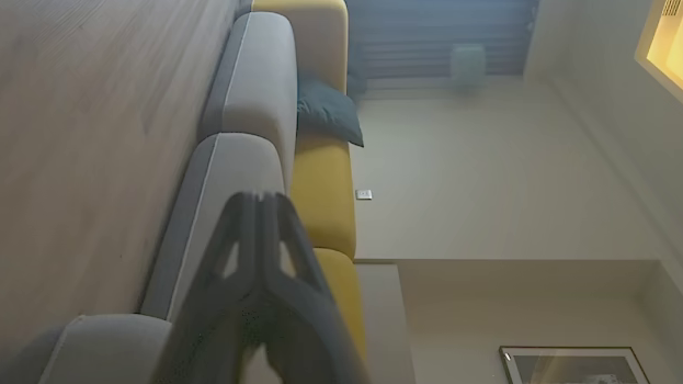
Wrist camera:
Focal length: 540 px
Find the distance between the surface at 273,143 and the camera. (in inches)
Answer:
~81.9in
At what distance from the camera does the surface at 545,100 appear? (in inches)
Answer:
~167.2in
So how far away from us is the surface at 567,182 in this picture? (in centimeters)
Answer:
~348.2cm
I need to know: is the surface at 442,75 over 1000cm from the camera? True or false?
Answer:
false
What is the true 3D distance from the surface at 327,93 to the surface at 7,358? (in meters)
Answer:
~2.453m
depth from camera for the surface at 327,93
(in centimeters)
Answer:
~306.8cm
